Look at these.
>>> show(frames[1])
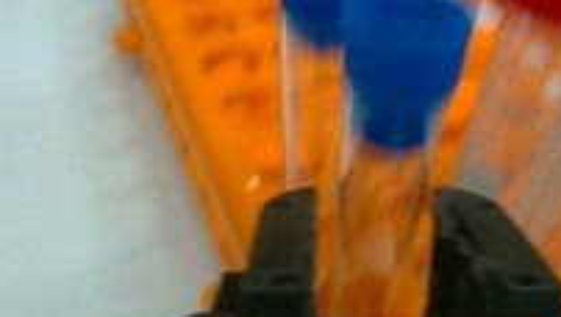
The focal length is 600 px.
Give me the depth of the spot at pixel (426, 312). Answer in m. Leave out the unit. 0.090
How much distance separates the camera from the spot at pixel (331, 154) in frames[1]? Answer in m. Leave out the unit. 0.088
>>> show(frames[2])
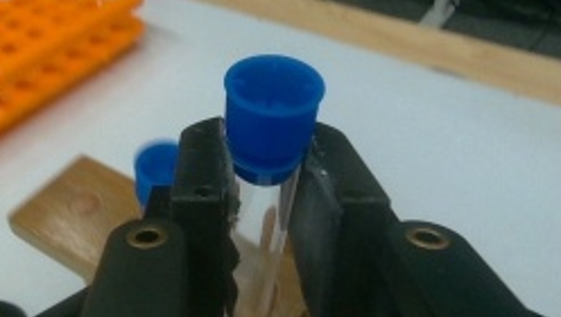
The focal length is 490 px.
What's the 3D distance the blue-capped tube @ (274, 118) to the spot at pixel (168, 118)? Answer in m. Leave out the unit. 0.260
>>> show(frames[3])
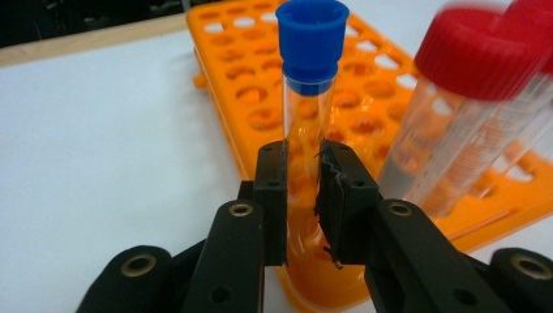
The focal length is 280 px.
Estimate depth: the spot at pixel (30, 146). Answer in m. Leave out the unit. 0.204
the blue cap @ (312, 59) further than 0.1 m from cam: no
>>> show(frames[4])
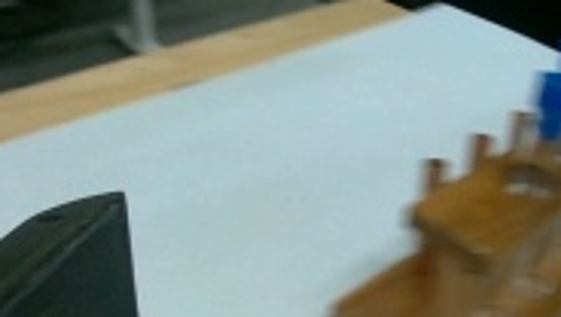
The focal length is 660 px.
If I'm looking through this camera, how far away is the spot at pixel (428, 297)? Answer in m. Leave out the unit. 0.276
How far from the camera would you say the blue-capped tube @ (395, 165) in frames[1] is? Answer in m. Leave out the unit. 0.074
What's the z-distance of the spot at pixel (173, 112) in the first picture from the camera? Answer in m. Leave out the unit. 0.198
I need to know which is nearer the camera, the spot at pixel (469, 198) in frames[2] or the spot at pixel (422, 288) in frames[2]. spot at pixel (422, 288) in frames[2]
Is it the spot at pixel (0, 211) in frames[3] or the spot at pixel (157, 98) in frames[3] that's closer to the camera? spot at pixel (0, 211) in frames[3]
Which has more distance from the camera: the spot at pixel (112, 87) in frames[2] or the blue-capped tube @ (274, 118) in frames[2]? spot at pixel (112, 87) in frames[2]
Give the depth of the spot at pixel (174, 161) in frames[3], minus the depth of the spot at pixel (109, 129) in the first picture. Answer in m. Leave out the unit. -0.045
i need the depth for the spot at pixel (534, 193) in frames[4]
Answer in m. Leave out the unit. 0.223
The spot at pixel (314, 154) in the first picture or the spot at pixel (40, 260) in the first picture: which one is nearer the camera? spot at pixel (314, 154) in the first picture
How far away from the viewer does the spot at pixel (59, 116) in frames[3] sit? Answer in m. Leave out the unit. 0.225
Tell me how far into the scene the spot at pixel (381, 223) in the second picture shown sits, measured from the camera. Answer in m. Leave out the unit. 0.076
